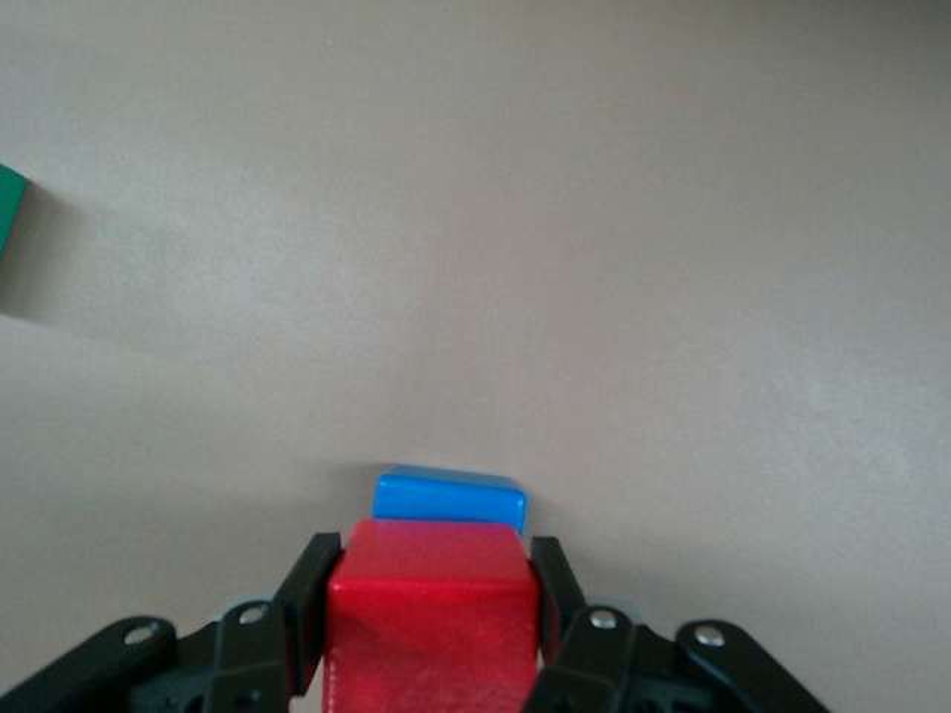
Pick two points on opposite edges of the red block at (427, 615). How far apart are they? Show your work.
True size ≈ 5.0 cm
Edge pixels: (326, 615), (538, 615)
Size in the image = 538 − 326 = 212 px
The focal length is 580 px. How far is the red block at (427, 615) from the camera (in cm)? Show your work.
Distance from the camera = focal length × true size ÷ size in the image = 580 × 5.0 ÷ 212 = 13.7 cm
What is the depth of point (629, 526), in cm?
23.5
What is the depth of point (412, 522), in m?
0.173
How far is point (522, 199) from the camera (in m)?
0.245
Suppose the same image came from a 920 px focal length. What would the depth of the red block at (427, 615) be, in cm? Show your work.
Distance from the camera = focal length × true size ÷ size in the image = 920 × 5.0 ÷ 212 = 21.7 cm
